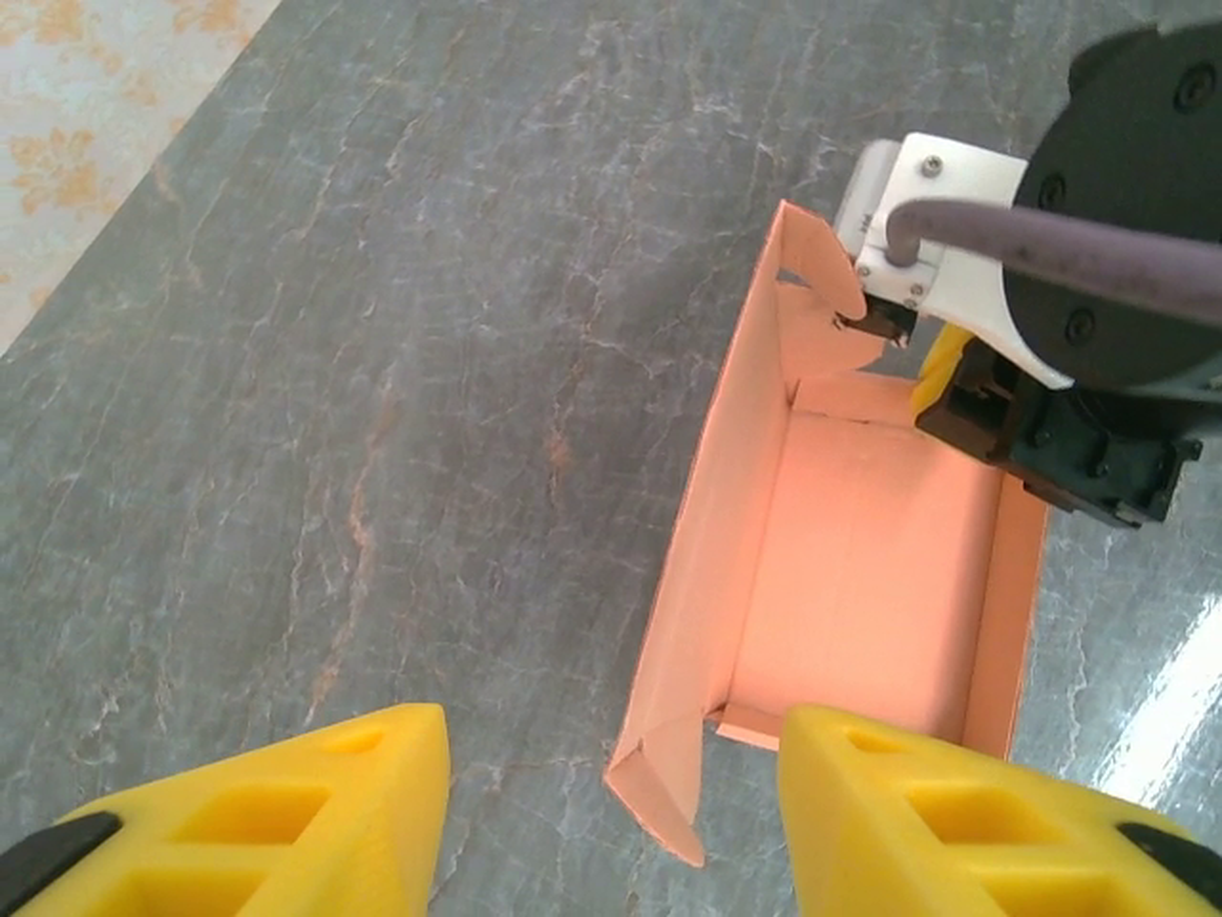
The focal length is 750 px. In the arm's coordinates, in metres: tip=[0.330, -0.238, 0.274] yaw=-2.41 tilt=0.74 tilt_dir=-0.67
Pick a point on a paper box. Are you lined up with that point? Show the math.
Paper box: pixel (850, 568)
Spot straight below the gripper: (697, 693)
Error right in the picture ~ 0.067 m
Error up in the picture ~ 0.052 m
Picture right, in the arm's axes = (cos(yaw), sin(yaw)) = (cos(-2.41), sin(-2.41)) = (-0.744, -0.668)
Picture up, in the arm's axes = (-sin(yaw), cos(yaw)) = (0.668, -0.744)
Move = error right * picture right + error up * picture up = 0.067 * (-0.744, -0.668) + 0.052 * (0.668, -0.744) = (-0.015, -0.083) m
Goal = tip + move = (0.330, -0.238) + (-0.015, -0.083) = (0.315, -0.321) m
Length of the move = sqrt((-0.015)**2 + (-0.083)**2) = 0.084 m
Lined up (within 0.02 m)? 0.084 >= 0.02, so no
